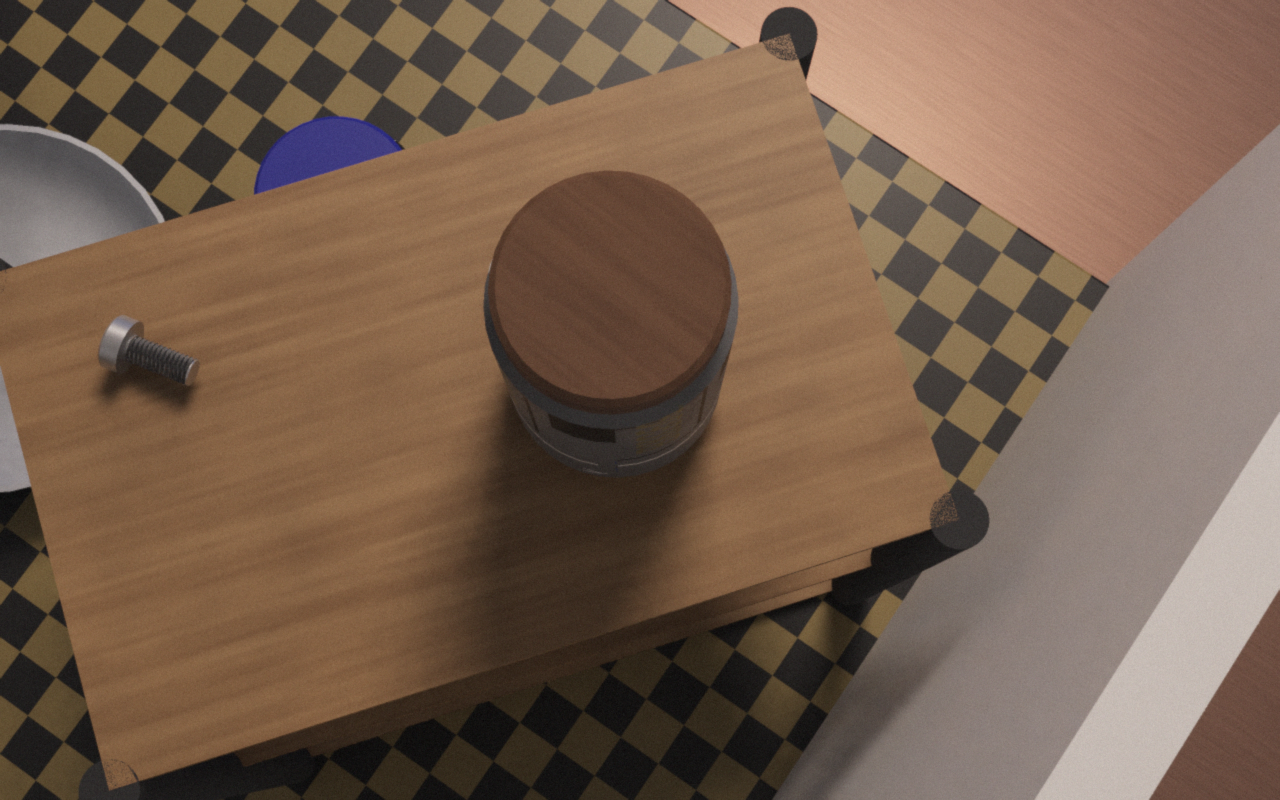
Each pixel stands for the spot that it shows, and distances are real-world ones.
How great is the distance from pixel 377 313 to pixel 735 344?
124 millimetres

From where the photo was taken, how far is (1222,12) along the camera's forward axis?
1879 millimetres

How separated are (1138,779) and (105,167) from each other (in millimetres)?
673

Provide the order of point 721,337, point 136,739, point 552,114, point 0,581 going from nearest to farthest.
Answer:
point 721,337 → point 136,739 → point 552,114 → point 0,581

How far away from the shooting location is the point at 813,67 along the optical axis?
186.8cm

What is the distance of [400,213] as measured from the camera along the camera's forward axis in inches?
23.77

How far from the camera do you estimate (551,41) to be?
944mm

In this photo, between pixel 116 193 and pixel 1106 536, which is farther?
pixel 116 193

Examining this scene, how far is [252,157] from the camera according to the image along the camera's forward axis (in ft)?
3.058

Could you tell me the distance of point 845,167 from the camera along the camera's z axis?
0.931 m

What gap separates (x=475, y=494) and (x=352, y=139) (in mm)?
285

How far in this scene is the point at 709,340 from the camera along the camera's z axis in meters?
0.465

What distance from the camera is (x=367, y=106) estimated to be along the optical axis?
0.937 m

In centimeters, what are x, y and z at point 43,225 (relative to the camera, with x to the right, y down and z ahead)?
(-31.6, -9.2, 91.9)

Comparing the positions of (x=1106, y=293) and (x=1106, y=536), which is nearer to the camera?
(x=1106, y=536)

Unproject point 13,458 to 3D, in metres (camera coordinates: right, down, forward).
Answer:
(-0.319, 0.030, 0.883)

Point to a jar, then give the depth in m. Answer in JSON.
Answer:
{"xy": [612, 320], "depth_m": 0.466}

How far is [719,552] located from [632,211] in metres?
0.154
